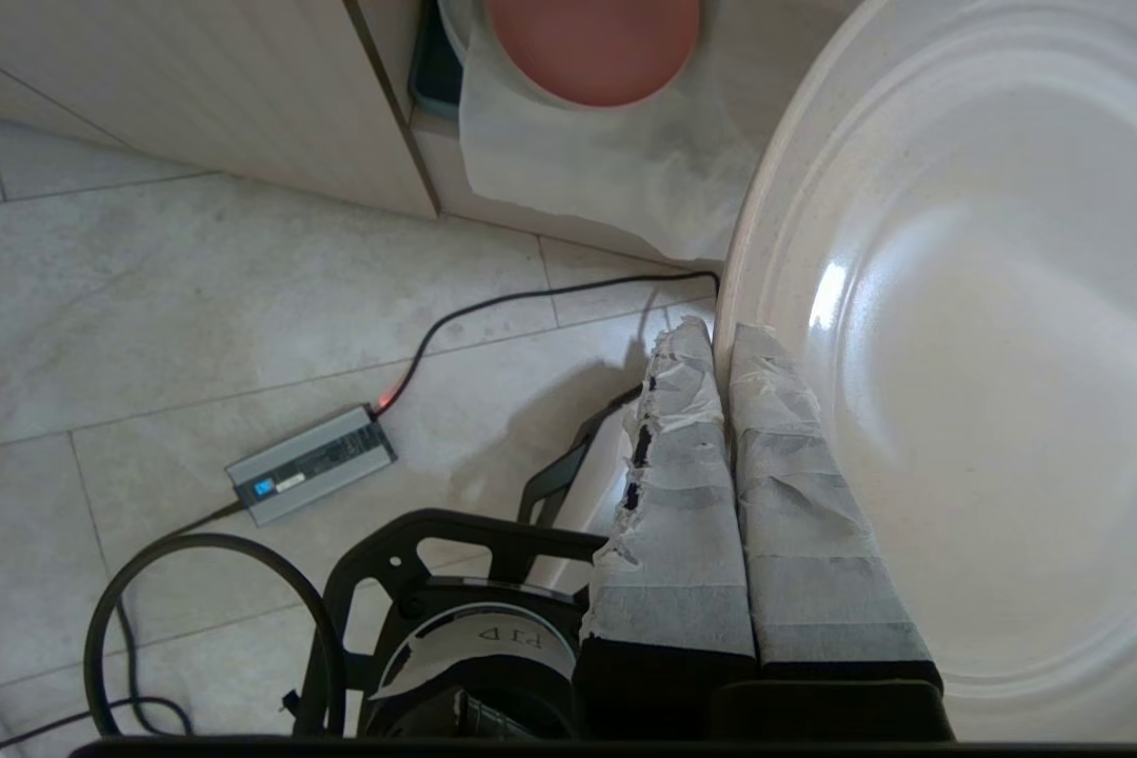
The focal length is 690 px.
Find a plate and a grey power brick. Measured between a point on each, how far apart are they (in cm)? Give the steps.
Plate: pixel (1033, 264), depth ≈ 17.0 cm
Grey power brick: pixel (317, 461), depth ≈ 103.6 cm
Difference in the image plane ≈ 63.3 cm
Depth difference = 103.6 − 17.0 = 86.6 cm
Distance = √(difference in the image plane² + depth difference²) = √(63.3² + 86.6²) = 107.3 cm
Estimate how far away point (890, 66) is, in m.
0.142
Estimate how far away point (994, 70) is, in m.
0.154
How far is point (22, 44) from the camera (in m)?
0.570
